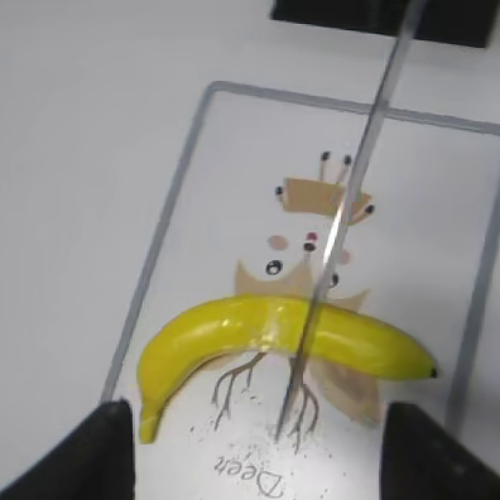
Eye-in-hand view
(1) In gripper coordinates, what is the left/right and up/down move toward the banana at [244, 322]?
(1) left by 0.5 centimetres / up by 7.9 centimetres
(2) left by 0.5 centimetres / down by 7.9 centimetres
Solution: 2
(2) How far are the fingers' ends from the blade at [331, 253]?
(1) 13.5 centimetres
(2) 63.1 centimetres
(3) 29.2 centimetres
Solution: 3
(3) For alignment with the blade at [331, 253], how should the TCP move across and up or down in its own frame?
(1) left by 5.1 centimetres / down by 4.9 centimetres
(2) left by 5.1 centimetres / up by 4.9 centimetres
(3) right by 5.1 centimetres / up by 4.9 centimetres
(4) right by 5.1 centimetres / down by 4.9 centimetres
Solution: 4
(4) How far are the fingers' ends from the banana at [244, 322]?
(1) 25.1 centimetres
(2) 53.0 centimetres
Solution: 1
